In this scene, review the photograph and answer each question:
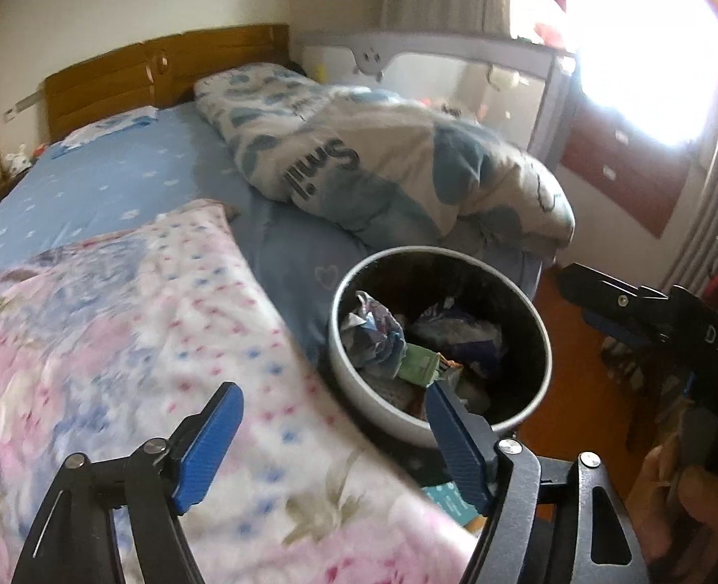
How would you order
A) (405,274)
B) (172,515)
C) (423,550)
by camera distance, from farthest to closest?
(405,274)
(423,550)
(172,515)

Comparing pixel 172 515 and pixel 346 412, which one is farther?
pixel 346 412

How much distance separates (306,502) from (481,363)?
21.2cm

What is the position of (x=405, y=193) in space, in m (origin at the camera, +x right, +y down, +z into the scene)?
(0.068, -0.140, 0.422)

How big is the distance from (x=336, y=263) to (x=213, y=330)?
0.778ft

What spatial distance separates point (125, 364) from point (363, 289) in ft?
0.74

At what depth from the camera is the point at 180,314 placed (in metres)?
0.24

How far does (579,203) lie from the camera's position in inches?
45.35

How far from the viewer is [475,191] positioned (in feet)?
1.36

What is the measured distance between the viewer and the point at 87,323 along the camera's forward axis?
21.3 centimetres

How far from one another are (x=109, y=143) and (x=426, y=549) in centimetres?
169.2

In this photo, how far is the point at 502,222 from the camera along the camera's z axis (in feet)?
1.54

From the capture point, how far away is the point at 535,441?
802 mm

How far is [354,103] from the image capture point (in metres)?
0.79

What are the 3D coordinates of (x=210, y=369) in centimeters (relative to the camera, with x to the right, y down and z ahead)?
(-11.0, 5.7, 20.5)

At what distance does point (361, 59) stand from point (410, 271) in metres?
1.33

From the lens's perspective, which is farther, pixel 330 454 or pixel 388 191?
pixel 388 191

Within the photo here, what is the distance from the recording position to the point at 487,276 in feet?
1.01

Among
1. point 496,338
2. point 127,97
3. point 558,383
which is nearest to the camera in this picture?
point 496,338

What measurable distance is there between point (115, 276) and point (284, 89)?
4.235 ft

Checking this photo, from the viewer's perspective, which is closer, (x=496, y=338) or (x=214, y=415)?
(x=214, y=415)

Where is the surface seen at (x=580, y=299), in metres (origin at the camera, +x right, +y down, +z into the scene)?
(0.111, 0.002, 0.124)

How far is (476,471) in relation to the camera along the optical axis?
68mm
